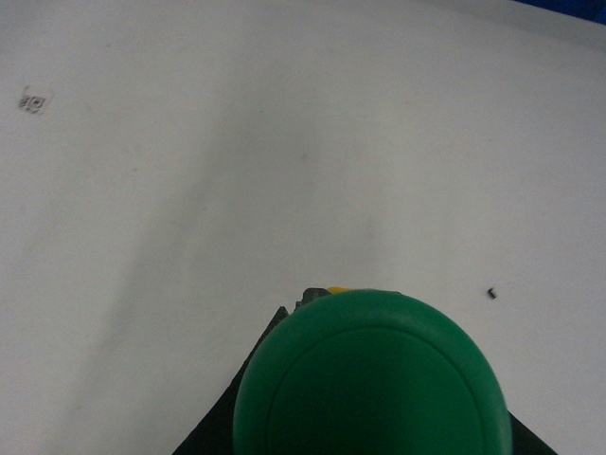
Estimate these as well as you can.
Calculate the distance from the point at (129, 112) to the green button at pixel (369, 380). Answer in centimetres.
~24.7 centimetres.

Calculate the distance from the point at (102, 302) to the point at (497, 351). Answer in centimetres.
~21.0 centimetres.

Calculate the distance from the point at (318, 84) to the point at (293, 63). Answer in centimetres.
~2.7 centimetres.

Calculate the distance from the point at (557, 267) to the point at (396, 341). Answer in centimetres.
~22.2 centimetres.

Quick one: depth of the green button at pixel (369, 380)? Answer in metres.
~0.061 metres.

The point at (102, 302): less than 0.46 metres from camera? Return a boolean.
True

